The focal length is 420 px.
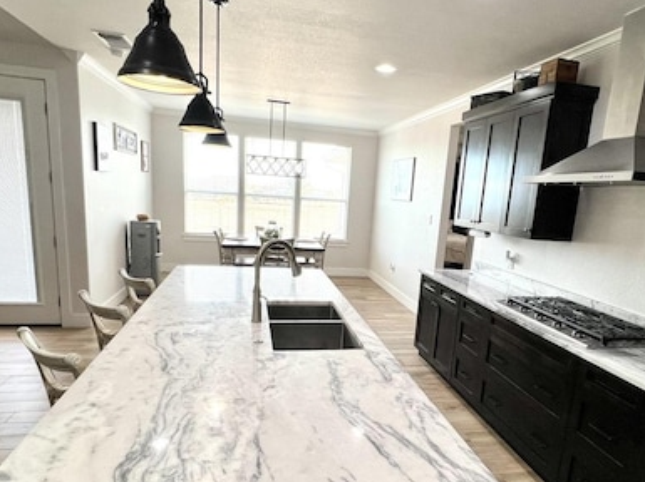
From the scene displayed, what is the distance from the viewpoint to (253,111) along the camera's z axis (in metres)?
6.84

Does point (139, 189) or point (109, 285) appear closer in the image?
point (109, 285)

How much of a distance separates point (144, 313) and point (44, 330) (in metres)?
3.09

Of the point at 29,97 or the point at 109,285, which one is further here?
the point at 109,285

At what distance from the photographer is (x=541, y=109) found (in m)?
2.81

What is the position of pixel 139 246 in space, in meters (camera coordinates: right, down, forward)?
(-2.42, 0.13, 5.95)

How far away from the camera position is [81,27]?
11.8ft

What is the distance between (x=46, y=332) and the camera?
4442mm

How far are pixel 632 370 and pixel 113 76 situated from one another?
5.58 meters

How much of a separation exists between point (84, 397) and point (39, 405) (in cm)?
222

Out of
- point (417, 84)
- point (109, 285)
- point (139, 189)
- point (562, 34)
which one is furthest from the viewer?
point (139, 189)

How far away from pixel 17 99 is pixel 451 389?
474cm

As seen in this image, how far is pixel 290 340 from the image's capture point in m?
2.24

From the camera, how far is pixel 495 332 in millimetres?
2686

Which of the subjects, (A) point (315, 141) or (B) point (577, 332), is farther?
(A) point (315, 141)

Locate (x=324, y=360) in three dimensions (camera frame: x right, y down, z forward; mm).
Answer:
(14, 470, 1594)

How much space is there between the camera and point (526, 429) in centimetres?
232

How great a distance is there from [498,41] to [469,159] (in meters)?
1.00

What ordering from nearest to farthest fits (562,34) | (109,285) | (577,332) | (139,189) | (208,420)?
(208,420) → (577,332) → (562,34) → (109,285) → (139,189)

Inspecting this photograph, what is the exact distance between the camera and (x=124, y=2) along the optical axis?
3.01 meters

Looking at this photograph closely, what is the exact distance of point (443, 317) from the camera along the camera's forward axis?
3462mm

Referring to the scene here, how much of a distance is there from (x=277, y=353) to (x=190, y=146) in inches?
254

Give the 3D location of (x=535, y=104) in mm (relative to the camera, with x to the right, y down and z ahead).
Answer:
(1473, -918, 2872)
